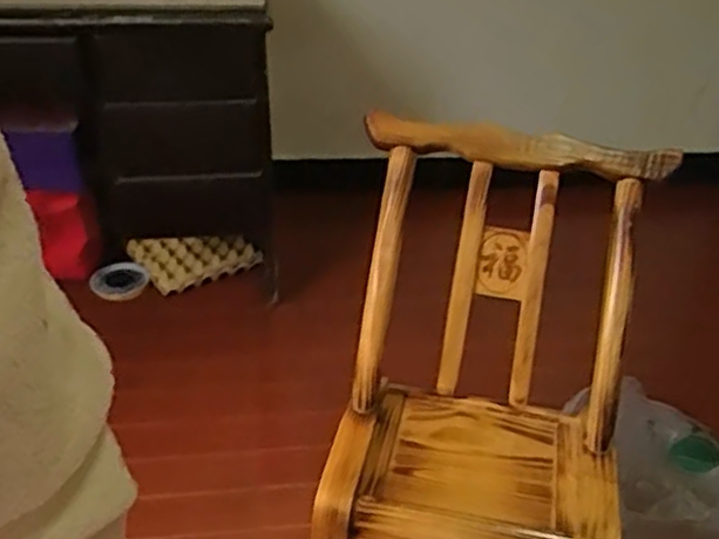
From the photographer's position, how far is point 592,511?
0.953 meters

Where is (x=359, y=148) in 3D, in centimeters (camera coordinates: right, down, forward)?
(0.1, -28.8, 192.5)

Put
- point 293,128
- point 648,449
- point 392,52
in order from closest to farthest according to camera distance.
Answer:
1. point 648,449
2. point 392,52
3. point 293,128

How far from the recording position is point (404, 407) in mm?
1131

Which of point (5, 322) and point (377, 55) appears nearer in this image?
point (5, 322)

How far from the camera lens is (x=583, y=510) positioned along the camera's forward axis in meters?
0.958

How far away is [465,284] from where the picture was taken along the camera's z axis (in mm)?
1087

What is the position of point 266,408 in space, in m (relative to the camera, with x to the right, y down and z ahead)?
(-0.190, 0.286, 1.621)

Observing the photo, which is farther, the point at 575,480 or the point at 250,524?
the point at 250,524

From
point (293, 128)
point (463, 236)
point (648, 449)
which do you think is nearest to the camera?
point (463, 236)

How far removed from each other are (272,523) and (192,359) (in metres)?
0.559

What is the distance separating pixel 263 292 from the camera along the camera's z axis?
185.9cm

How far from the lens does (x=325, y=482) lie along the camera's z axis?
3.258 ft

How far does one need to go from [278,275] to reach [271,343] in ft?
0.601

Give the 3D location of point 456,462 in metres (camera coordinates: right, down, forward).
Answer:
(0.131, 0.260, 1.050)

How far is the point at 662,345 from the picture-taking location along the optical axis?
1.591 meters

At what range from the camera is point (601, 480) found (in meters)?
0.985

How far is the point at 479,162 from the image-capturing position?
1053 millimetres

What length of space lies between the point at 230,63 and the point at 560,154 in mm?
714

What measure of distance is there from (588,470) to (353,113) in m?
1.133

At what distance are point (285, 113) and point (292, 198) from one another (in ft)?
0.738

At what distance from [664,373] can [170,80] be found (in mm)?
1118

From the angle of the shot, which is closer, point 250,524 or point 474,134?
point 474,134
